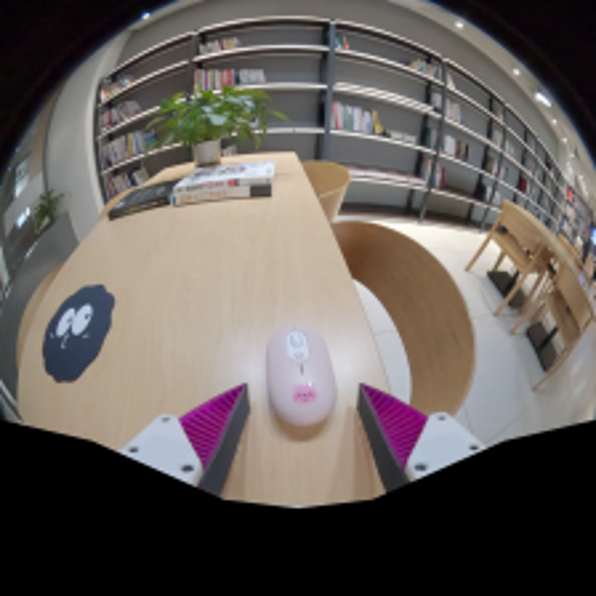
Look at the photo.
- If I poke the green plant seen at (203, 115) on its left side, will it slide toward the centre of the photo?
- yes
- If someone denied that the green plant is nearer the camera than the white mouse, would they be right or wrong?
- right
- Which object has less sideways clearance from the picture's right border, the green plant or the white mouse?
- the white mouse
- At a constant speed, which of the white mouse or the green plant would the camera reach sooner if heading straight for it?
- the white mouse
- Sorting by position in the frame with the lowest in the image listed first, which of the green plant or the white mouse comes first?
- the white mouse
